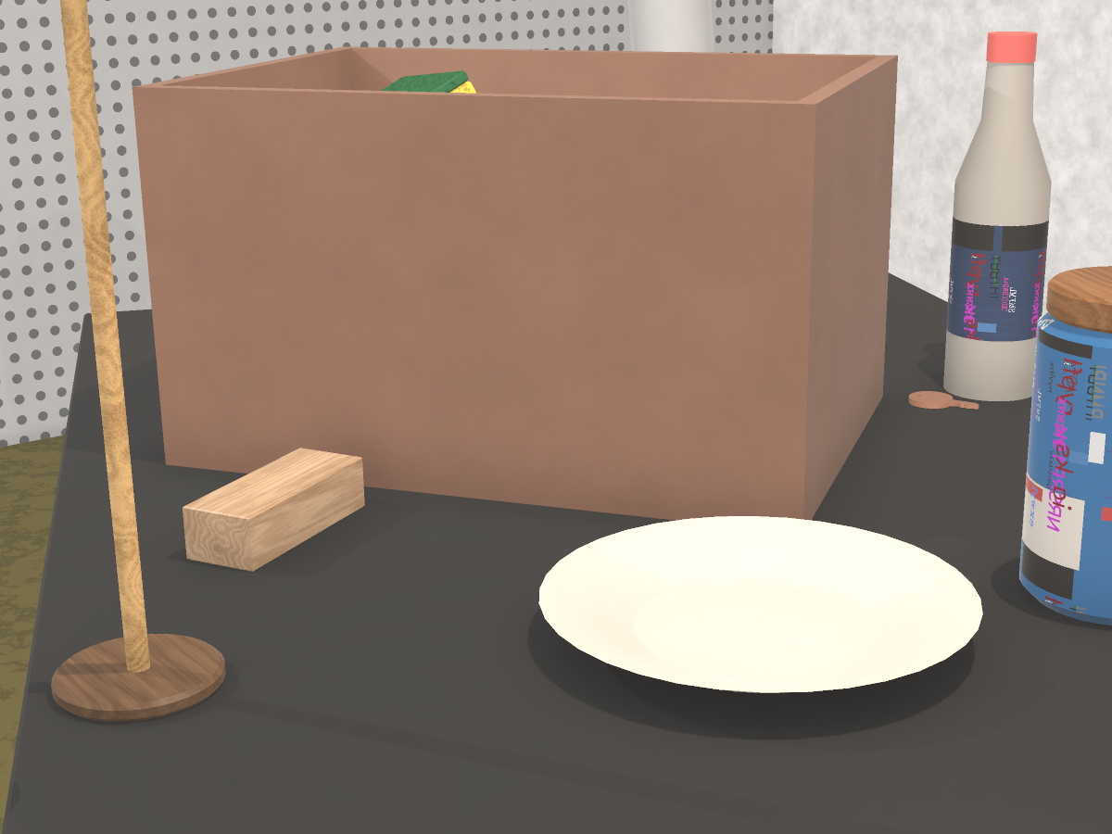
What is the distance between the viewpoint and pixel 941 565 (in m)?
0.771

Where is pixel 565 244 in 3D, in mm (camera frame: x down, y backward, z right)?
(-89, -863, 5)

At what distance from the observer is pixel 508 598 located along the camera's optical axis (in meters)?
0.791

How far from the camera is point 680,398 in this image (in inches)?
34.09

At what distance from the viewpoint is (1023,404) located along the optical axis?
3.533 feet

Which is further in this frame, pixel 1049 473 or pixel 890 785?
pixel 1049 473

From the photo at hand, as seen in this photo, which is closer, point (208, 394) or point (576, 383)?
point (576, 383)

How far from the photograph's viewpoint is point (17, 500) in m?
3.688

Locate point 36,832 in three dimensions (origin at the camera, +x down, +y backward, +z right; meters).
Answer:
(0.149, -0.598, -0.186)

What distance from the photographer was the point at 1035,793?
61.3 centimetres

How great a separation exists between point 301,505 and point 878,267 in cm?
39.6

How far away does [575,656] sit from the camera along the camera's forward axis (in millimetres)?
730

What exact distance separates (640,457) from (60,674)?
1.058ft

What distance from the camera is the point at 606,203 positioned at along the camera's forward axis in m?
0.849

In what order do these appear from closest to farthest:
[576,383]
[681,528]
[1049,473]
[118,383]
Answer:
[118,383], [1049,473], [681,528], [576,383]

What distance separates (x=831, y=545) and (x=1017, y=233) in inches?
13.31

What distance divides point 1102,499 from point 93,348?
0.785m
